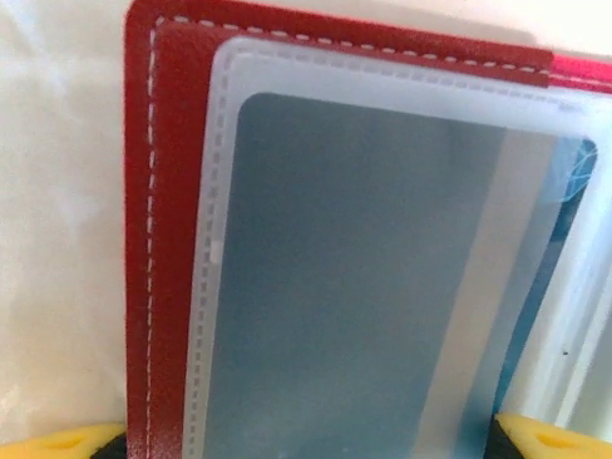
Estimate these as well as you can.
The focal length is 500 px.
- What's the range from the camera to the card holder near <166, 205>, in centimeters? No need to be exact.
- 7 cm
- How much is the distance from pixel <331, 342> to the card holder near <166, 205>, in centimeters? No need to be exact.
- 3 cm
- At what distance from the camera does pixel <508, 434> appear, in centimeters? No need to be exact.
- 8 cm
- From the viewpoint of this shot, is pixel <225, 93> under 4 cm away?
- No
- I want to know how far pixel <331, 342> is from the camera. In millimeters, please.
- 81 mm
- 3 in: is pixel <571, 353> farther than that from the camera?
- Yes
